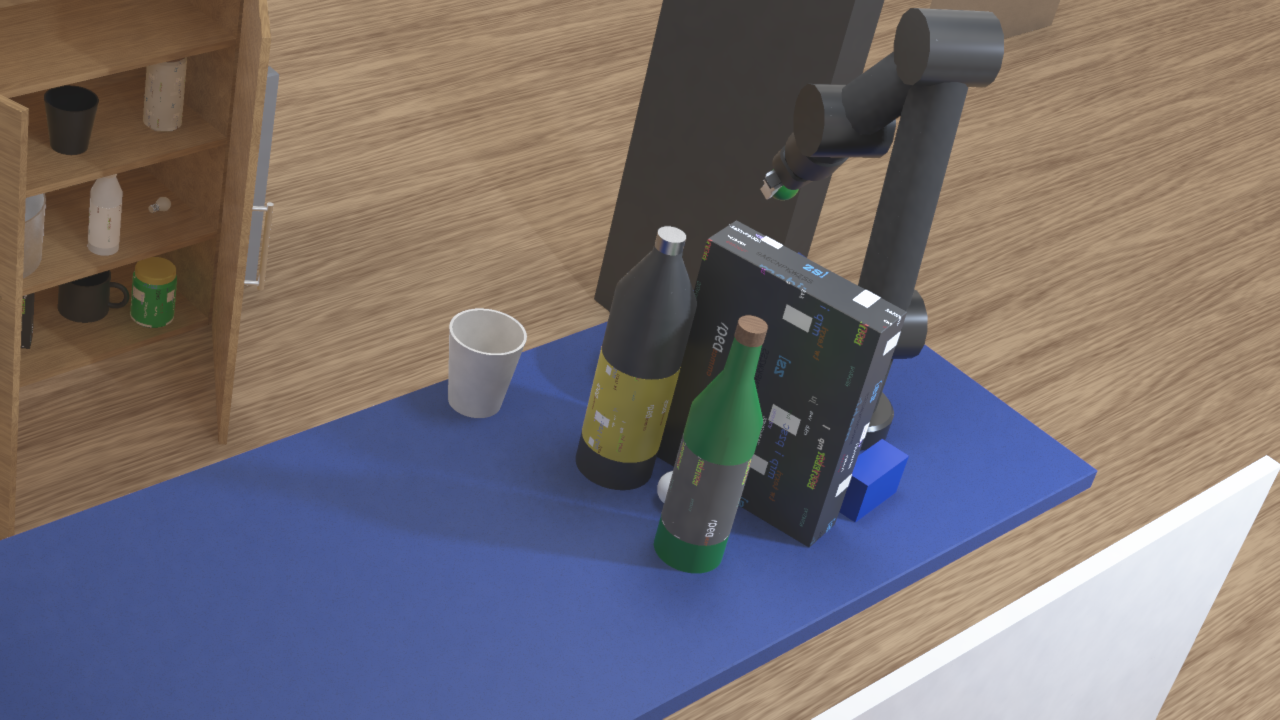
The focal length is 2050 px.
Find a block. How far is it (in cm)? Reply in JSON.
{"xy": [873, 479], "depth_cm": 228.1}
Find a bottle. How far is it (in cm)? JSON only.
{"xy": [638, 367], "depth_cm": 216.4}
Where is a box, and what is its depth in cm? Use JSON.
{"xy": [795, 374], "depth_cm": 216.2}
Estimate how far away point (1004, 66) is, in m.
5.392
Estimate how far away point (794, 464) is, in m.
2.212
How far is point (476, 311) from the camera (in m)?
2.310
